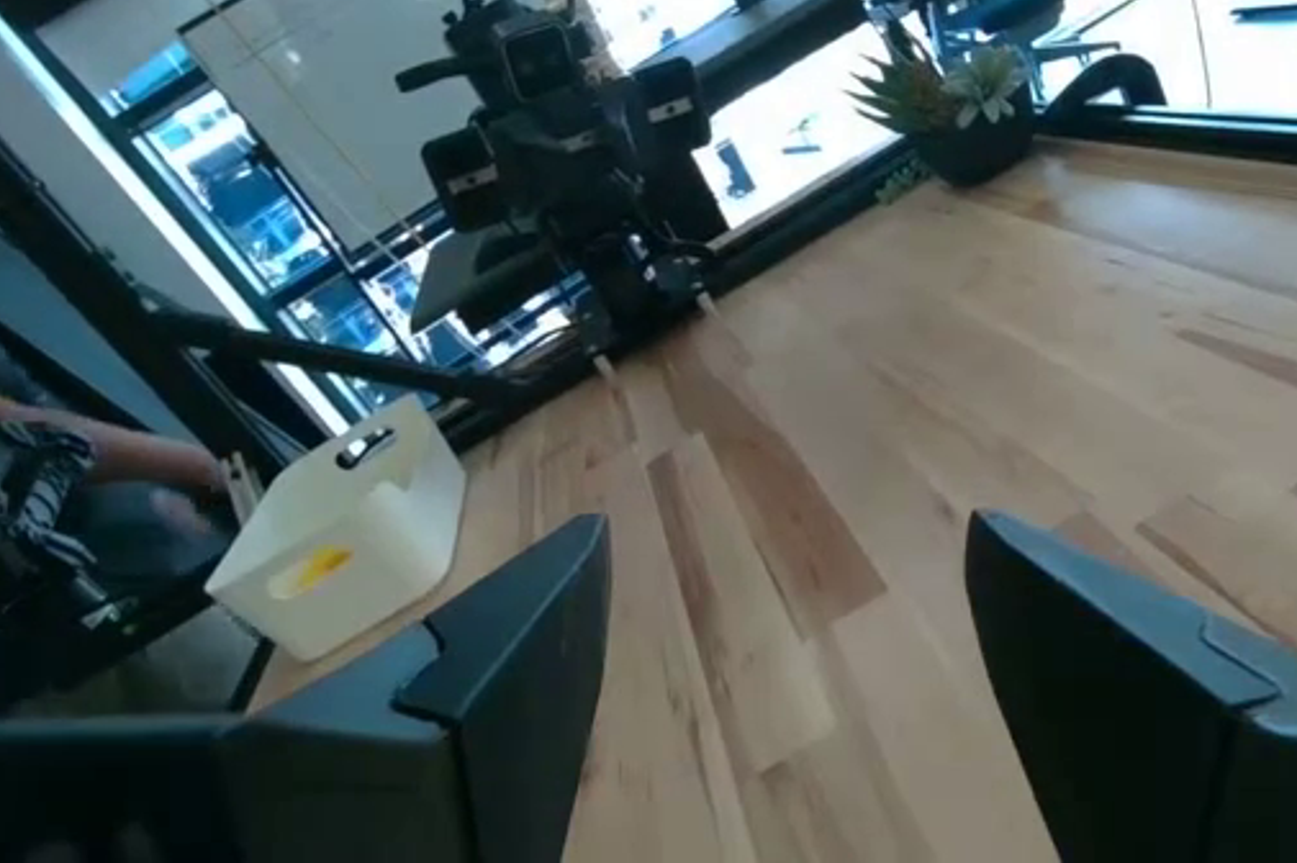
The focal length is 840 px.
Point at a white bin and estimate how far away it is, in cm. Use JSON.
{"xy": [340, 553], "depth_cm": 53.2}
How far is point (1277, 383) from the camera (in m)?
0.334
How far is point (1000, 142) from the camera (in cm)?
64.1
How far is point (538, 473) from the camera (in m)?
0.630
